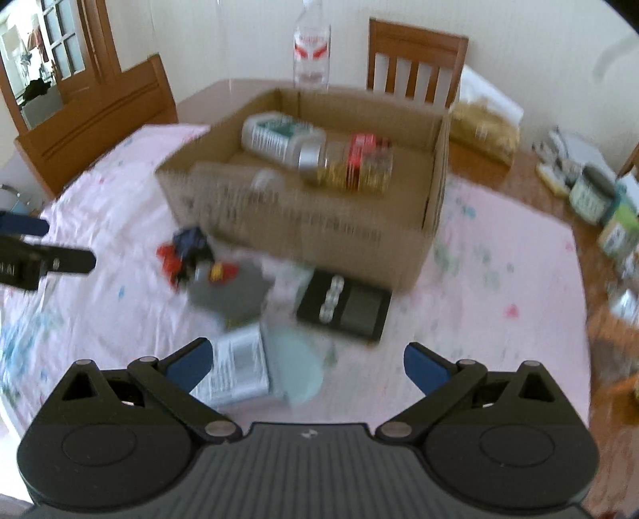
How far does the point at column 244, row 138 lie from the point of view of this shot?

Depth: 32.9 centimeters.

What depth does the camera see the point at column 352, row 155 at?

The point at column 352, row 155 sits about 27.0 centimeters away.

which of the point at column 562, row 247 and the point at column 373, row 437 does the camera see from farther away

Looks like the point at column 562, row 247.

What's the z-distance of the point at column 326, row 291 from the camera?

I'd estimate 24.3 centimeters.

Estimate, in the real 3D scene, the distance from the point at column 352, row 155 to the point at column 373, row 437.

Close to 26.3 centimeters.

